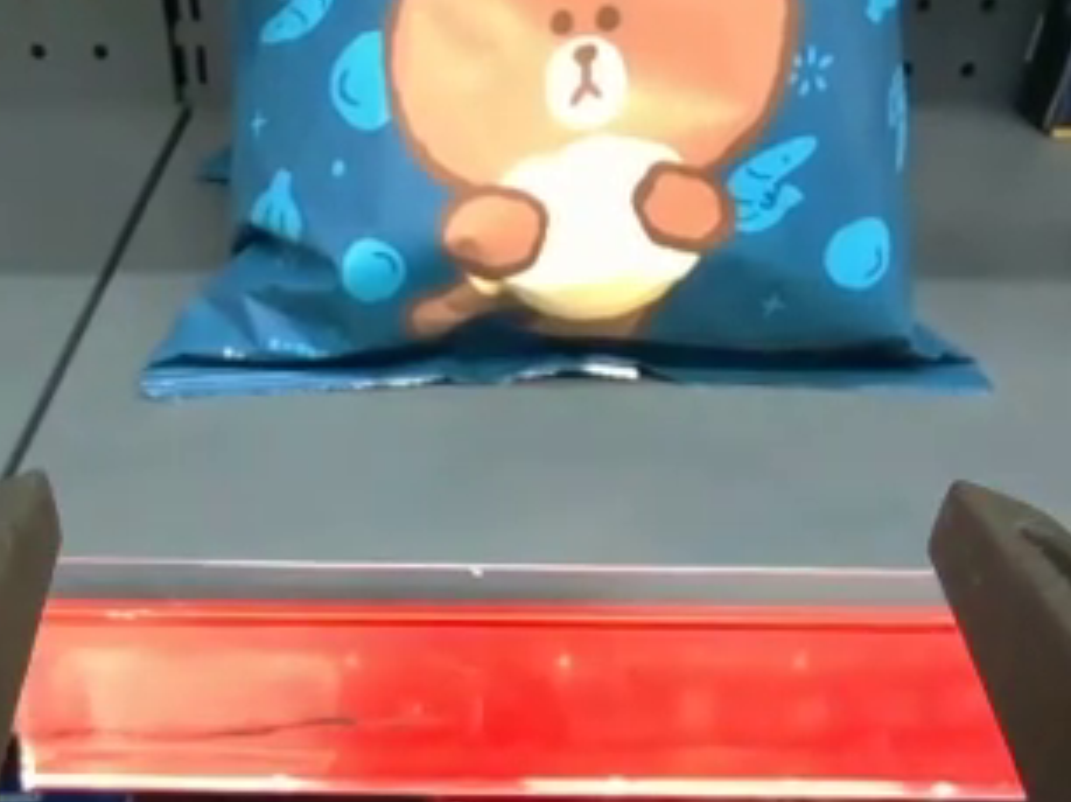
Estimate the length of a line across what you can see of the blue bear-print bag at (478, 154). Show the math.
Real span ≈ 16.0 cm
Edge pixels: (234, 157), (909, 151)
Span in pixels = √((909 - 234)² + (157 - 151)²) = 675 px
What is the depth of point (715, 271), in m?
0.265
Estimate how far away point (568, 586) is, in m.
0.239
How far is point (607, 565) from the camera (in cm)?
23.9
